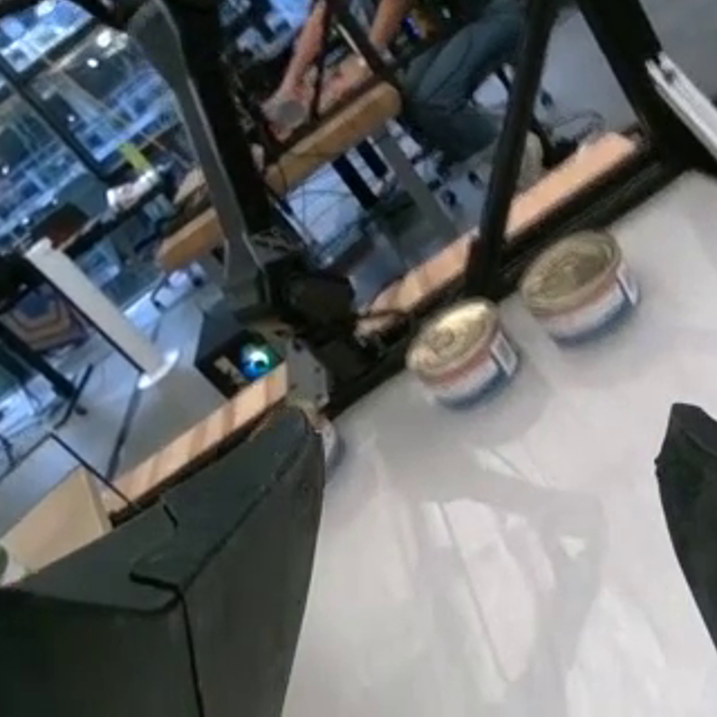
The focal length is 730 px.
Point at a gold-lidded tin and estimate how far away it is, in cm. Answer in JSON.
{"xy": [462, 359], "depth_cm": 55.4}
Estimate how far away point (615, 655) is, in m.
0.348
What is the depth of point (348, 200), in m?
3.256
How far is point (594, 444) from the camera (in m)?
0.463
